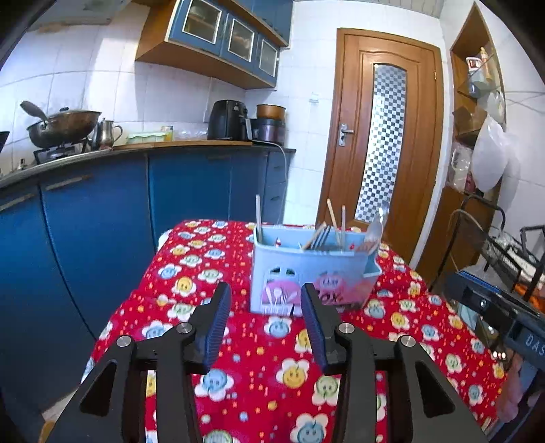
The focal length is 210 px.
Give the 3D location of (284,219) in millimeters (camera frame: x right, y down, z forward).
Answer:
(142, -119, 1849)

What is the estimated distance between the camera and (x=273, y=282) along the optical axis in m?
0.258

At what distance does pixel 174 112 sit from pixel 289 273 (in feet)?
4.309

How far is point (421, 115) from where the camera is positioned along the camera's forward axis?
1.041 m

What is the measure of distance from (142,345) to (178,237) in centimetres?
41.4

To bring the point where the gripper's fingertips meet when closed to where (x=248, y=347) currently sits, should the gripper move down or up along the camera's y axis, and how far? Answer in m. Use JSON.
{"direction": "down", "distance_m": 0.102}

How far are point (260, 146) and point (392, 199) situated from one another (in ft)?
3.391

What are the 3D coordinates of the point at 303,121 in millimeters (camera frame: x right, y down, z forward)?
(279, -890, 1484)

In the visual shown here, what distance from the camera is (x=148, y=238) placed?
0.684 meters

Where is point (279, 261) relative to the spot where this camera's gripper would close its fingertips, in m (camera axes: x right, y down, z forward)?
(0.014, -0.001, 0.116)

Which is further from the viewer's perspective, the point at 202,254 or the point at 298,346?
the point at 202,254

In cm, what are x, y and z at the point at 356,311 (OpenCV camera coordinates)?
(13.8, 12.3, 29.5)

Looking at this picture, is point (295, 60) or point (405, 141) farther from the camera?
point (295, 60)

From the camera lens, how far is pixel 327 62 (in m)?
1.202

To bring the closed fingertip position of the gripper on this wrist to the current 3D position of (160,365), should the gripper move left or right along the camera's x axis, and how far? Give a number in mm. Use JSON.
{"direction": "left", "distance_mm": 37}

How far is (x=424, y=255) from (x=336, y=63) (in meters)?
1.601

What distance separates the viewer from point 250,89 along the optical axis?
1562 mm

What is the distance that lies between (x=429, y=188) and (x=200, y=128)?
5.694 feet

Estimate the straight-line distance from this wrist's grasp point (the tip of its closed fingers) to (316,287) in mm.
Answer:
151

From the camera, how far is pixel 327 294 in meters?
0.272

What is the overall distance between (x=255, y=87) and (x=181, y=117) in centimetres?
75.1

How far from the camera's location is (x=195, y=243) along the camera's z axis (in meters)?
0.443

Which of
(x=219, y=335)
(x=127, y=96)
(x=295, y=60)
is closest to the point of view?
(x=219, y=335)

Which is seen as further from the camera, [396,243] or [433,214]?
[396,243]

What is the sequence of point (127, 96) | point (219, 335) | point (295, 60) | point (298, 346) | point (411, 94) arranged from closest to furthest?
point (219, 335)
point (298, 346)
point (127, 96)
point (411, 94)
point (295, 60)

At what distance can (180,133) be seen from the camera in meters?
1.017

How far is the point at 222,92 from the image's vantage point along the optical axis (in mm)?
1356
